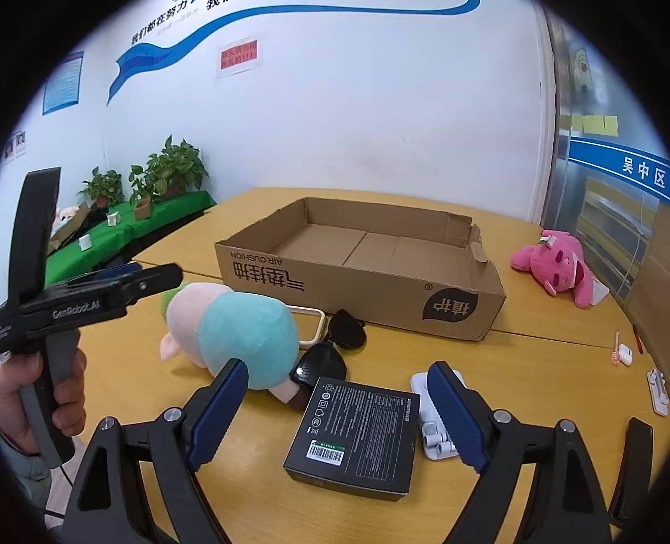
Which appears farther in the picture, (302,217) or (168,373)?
(302,217)

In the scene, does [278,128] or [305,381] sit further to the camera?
[278,128]

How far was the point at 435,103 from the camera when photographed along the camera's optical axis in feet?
2.584

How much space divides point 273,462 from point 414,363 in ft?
0.704

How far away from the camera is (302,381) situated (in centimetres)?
26.3

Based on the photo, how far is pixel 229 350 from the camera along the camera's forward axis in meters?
0.223

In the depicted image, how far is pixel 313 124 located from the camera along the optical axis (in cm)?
98.3

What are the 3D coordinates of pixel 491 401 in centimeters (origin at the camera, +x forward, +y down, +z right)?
(26.2, 14.3, 19.8)

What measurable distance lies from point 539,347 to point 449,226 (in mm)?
368

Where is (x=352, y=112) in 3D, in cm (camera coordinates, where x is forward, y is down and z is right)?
(91.2, -76.0, 6.8)

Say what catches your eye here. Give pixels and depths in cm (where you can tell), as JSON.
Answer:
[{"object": "yellow wooden table", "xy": [523, 376], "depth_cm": 28.5}, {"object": "cardboard box", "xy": [359, 268]}, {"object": "pink plush toy", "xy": [557, 268], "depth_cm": 41.5}, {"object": "white phone stand", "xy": [431, 423], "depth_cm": 22.9}, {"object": "flat black product box", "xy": [356, 435], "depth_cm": 20.1}]

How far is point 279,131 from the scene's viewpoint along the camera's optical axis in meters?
1.037

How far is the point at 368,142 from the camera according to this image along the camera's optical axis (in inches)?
38.33

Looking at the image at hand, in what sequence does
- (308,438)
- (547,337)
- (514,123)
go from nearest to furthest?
(308,438) → (547,337) → (514,123)

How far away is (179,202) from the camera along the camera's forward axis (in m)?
1.124

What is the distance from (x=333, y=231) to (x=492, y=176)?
79.5cm

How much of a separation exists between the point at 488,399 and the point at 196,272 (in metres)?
0.590

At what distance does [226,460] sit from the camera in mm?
207
